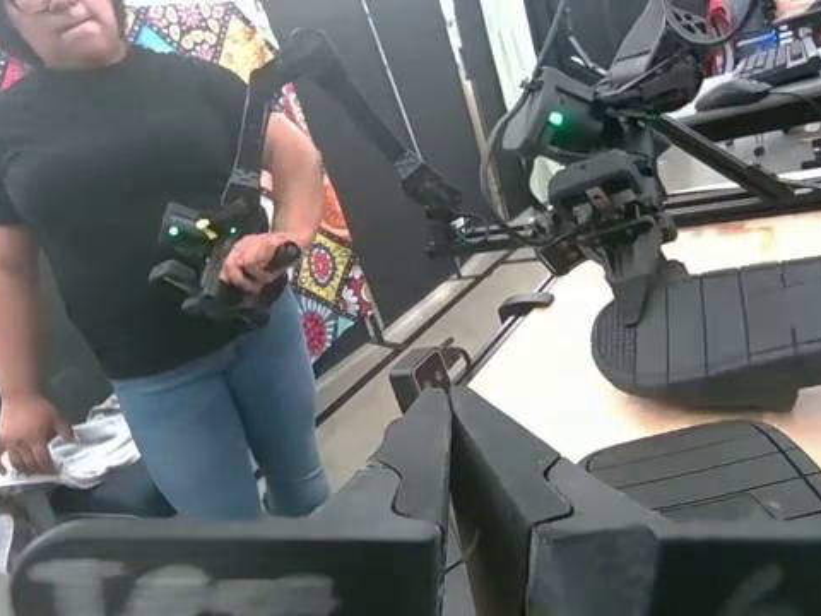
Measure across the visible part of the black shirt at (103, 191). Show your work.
Actual span: about 37.9 cm
Endpoints: (97, 352), (109, 67)
Span in the image = sqrt((109 - 97)^2 + (352 - 67)^2) = 285 px
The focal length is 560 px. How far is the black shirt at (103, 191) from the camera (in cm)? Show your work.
Depth = focal length * actual span / span in the image = 560 * 37.9 / 285 = 74.5 cm
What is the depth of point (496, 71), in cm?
355.8
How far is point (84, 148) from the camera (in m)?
0.677
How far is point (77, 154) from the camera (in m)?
0.674
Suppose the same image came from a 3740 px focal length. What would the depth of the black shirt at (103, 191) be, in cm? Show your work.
Depth = focal length * actual span / span in the image = 3740 * 37.9 / 285 = 497.4 cm
